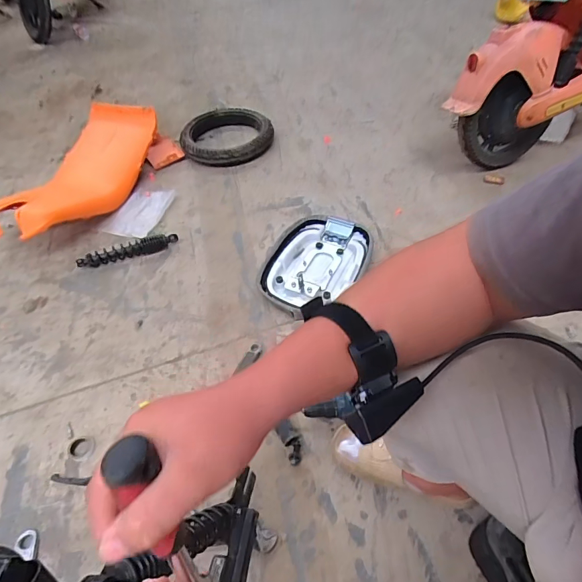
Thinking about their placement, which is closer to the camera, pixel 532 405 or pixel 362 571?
pixel 532 405

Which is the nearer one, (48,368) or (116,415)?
(116,415)

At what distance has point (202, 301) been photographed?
3.439 feet

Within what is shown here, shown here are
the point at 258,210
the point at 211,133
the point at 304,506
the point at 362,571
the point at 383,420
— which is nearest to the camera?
the point at 383,420

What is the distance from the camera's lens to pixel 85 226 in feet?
4.24

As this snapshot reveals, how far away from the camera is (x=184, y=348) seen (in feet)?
3.15

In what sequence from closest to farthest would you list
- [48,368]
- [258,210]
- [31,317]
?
[48,368] → [31,317] → [258,210]

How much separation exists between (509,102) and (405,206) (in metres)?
0.44

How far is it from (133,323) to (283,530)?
24.82 inches

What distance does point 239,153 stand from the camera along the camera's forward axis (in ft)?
4.63

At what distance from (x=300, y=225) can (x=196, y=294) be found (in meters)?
0.36

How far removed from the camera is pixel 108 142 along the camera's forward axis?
1451 mm

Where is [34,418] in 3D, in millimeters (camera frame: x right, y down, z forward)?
(-567, 283, 871)

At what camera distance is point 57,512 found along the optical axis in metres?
0.73

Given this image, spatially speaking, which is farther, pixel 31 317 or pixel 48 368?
pixel 31 317

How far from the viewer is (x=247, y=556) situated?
0.57m

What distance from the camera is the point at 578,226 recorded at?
0.26 metres

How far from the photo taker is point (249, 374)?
27.6 cm

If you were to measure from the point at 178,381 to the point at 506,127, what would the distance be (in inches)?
50.51

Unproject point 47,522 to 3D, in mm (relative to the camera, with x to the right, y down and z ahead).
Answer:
(-451, 431, 721)

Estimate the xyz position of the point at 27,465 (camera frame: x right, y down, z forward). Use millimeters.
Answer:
(-538, 359, 803)

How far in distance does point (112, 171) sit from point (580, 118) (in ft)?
5.99

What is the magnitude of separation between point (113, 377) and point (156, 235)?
19.01 inches
